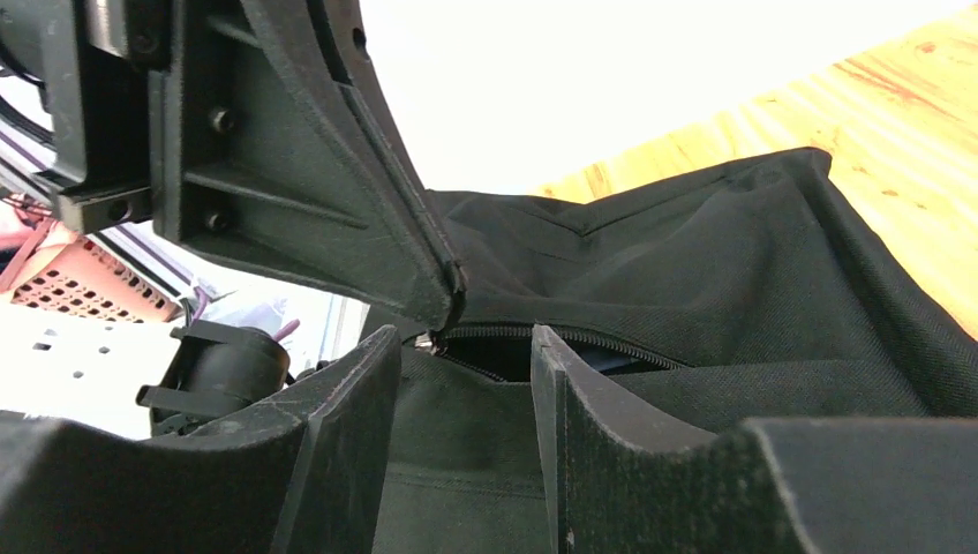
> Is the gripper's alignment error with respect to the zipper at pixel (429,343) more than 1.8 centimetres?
yes
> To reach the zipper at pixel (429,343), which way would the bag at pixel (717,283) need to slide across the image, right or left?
left
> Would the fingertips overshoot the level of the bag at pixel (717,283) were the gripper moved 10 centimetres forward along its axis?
yes
